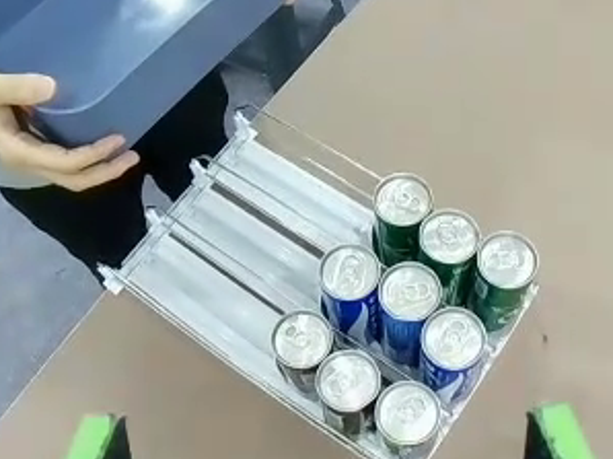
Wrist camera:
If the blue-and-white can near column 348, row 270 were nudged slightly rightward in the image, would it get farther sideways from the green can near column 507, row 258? no
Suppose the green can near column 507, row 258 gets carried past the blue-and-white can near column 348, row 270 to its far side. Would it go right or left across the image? left
